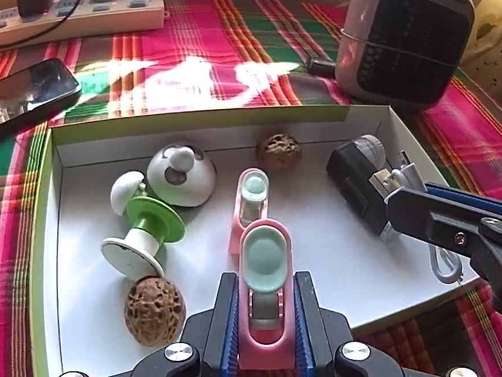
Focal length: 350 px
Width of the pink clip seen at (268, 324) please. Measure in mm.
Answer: 17
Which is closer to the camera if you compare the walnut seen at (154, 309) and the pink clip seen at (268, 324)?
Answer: pink clip
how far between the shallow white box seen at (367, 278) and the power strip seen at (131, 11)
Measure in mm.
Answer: 337
